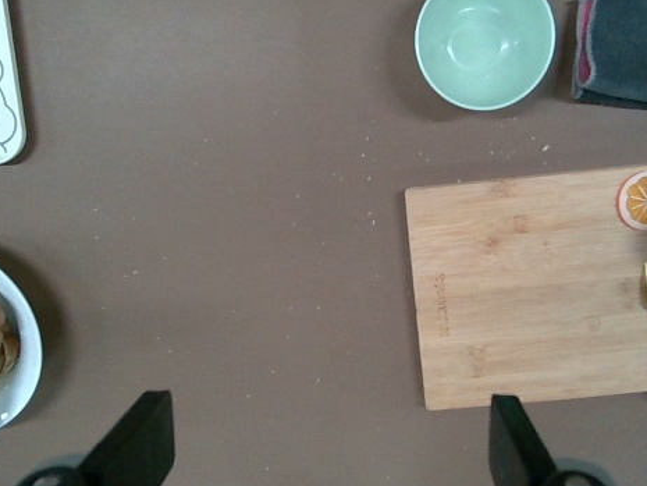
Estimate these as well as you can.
The photo places the point at (370,336) at a depth of 577 mm.
The distance from the camera to the point at (615,56) is 454 mm.
The camera depth at the point at (127,224) is 580 mm.
The point at (619,96) appears at a camera distance of 457 mm.
When the point at (180,415) and the point at (309,128) are compared by distance to the camera, the closer is the point at (309,128).
In camera coordinates, the point at (221,2) has a depth of 513 mm.
